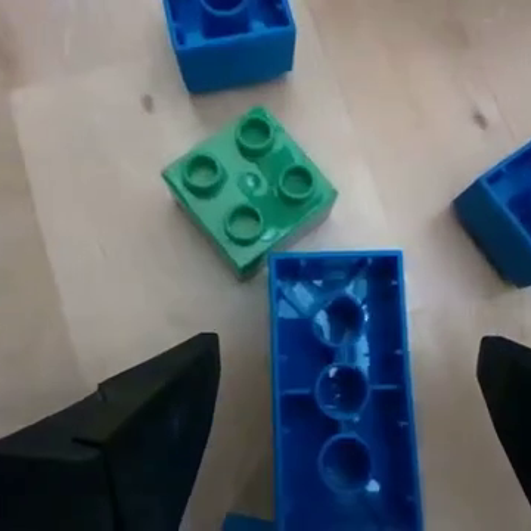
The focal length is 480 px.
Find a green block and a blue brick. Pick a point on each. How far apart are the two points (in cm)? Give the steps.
Green block: pixel (254, 192), depth ≈ 10.8 cm
Blue brick: pixel (230, 34), depth ≈ 11.7 cm
Gap in the image plane ≈ 4.1 cm
Depth gap = 11.7 − 10.8 = 0.9 cm
Straight-line distance = √(gap in the image plane² + depth gap²) = √(4.1² + 0.9²) = 4.2 cm
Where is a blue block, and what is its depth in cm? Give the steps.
Location: (342, 390)
Edges: (274, 393), (411, 389)
Span in pixels = √((411 − 274)² + (393 − 389)²) = 137 px
Actual span ≈ 2.7 cm
Distance = focal length × actual span ÷ span in pixels = 480 × 2.7 ÷ 137 = 9.5 cm
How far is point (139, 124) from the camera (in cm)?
12.2
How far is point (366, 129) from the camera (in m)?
0.128
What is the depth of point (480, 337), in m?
0.121
